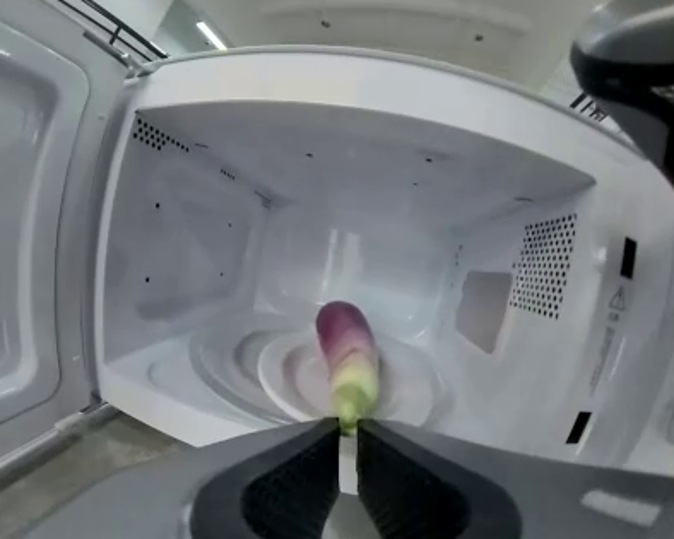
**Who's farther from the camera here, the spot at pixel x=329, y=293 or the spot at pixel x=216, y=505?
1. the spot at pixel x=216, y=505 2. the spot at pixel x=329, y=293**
2.

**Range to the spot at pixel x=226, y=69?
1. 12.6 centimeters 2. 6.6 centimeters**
1.

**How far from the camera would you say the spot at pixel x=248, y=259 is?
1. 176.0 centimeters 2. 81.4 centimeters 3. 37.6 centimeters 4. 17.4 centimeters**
3.

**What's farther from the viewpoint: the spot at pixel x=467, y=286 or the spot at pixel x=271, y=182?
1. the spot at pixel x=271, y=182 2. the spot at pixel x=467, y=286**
1.

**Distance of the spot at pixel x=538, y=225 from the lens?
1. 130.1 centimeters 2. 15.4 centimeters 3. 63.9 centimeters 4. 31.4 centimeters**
2.

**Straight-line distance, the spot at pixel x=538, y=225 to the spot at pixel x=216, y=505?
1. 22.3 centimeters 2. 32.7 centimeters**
1.

